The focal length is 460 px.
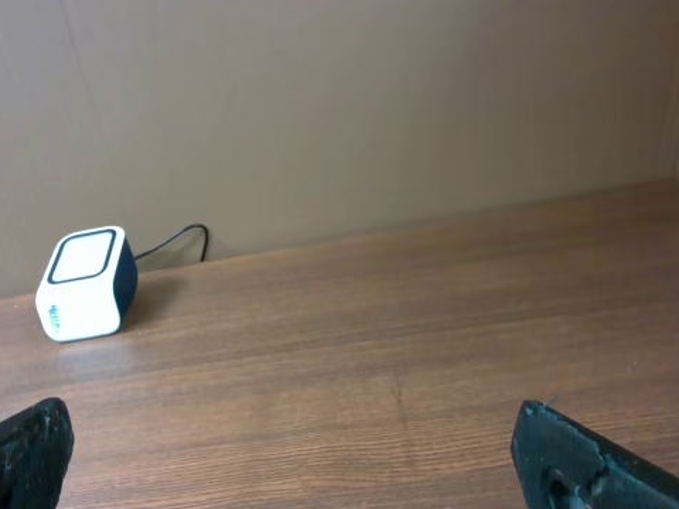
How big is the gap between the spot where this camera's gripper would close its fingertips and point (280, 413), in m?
0.28

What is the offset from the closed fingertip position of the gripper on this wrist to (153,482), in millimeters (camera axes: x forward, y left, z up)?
(211, 119, -124)

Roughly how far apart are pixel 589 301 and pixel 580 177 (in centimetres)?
27.6

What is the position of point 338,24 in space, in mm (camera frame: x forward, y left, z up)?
(528, 2, 265)

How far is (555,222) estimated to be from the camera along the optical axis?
0.59m

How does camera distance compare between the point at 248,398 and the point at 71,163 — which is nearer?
the point at 248,398

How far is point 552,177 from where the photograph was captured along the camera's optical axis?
645 millimetres

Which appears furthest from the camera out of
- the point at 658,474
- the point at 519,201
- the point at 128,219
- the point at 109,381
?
the point at 519,201

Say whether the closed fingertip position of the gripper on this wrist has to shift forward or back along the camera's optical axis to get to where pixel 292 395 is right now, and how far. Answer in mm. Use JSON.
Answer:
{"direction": "forward", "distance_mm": 275}

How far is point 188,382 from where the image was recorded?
39.9 cm

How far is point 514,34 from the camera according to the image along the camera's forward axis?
55.8 cm

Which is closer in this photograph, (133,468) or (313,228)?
(133,468)

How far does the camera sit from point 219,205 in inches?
23.88

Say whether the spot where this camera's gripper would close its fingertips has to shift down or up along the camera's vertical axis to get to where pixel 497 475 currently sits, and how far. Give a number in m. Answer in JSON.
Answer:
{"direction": "down", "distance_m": 0.099}

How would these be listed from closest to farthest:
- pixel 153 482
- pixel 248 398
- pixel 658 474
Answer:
pixel 658 474 → pixel 153 482 → pixel 248 398

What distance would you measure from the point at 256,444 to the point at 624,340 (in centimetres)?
29.8

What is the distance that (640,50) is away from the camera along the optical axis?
1.914ft

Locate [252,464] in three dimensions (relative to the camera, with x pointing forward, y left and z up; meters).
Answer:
(0.311, 0.060, -0.145)

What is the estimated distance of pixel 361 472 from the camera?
297 millimetres

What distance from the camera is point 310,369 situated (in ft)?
1.30

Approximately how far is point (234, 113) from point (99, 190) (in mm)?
208

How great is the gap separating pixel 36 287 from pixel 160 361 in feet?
1.11

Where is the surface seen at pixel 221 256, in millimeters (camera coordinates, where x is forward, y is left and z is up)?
(639, 169, -3)

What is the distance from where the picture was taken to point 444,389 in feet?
1.17

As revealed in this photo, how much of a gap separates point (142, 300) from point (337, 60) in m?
0.38

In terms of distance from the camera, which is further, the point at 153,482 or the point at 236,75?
the point at 236,75

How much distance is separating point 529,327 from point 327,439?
0.669 ft
